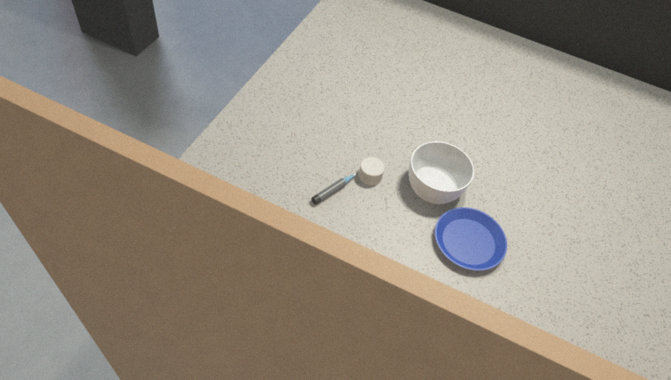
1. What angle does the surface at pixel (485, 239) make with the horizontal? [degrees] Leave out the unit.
0
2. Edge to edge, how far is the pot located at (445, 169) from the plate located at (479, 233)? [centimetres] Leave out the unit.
1.6
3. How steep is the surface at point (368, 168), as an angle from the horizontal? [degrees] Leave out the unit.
1
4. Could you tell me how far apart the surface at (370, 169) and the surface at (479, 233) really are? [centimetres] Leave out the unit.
24.7
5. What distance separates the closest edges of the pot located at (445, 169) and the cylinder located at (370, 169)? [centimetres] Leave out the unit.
4.8
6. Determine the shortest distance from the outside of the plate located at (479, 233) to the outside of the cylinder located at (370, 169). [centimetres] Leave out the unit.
14.1
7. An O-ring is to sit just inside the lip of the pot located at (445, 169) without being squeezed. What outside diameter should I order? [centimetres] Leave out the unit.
12.2
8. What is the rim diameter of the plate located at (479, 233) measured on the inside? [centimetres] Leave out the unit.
13.3
